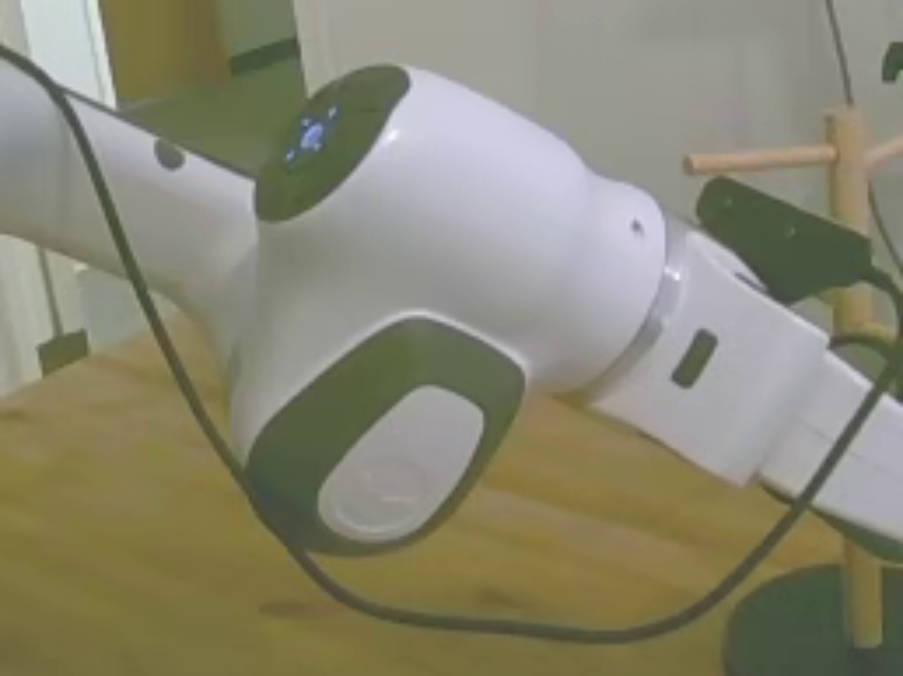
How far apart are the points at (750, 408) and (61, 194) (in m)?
0.26
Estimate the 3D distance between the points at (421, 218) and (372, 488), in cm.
9.1
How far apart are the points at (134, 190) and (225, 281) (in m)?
0.05
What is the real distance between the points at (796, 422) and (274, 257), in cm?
19.0
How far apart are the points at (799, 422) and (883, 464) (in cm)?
3.2
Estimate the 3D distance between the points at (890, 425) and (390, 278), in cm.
18.0
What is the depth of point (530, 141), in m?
0.48
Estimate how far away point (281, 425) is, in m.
0.47
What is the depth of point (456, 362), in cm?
45.6
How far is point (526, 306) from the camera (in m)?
0.48
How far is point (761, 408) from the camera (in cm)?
46.5
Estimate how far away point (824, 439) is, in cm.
47.1
